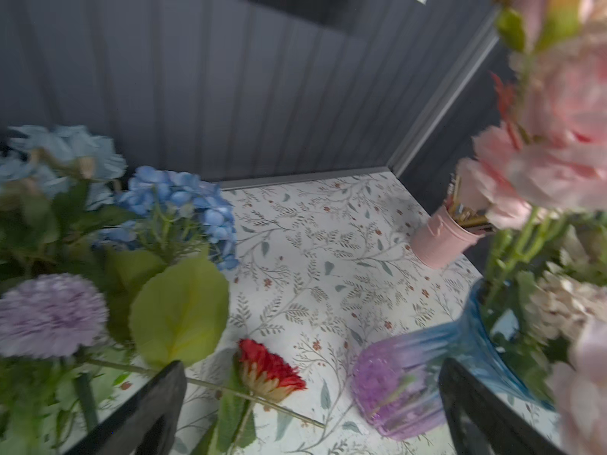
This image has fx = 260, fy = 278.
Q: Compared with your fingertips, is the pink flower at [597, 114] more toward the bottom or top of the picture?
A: top
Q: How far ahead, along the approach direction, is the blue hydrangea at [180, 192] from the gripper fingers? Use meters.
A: 0.24 m
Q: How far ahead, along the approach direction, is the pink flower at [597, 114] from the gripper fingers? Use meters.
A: 0.04 m
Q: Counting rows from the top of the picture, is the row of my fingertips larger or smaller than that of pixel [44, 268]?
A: larger
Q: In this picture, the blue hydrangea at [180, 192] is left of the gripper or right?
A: left
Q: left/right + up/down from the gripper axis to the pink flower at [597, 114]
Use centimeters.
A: right 10 cm, up 8 cm
